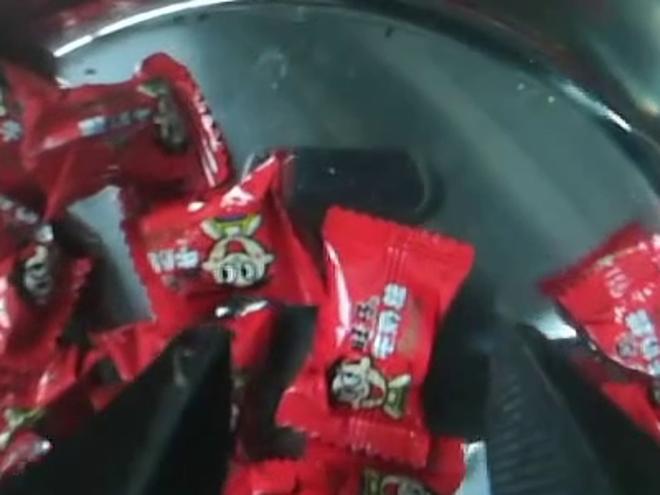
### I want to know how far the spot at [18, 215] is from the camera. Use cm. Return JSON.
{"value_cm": 15.2}

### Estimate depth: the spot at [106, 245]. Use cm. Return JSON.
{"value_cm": 16.4}

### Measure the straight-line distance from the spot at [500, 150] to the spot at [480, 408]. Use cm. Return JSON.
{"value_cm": 5.2}

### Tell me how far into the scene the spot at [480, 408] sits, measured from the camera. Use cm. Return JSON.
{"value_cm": 16.7}

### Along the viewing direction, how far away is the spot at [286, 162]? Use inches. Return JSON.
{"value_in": 6.5}

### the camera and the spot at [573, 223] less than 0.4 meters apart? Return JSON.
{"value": true}

